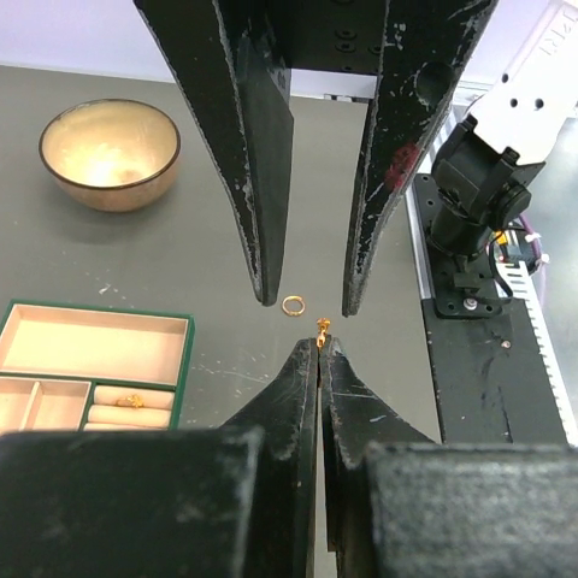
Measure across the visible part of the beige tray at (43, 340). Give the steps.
Actual size ≈ 14.8 cm
Edge pixels: (1, 337), (182, 353)
Size in pixels = √((182 - 1)² + (353 - 337)²) = 182 px
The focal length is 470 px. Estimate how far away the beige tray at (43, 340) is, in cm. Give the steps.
Depth = focal length × actual size / size in pixels = 470 × 14.8 / 182 = 38.2 cm
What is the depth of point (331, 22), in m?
0.13
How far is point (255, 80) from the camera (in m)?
0.11
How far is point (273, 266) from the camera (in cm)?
14.9
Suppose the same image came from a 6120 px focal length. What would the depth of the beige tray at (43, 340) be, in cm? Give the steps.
Depth = focal length × actual size / size in pixels = 6120 × 14.8 / 182 = 497.7 cm
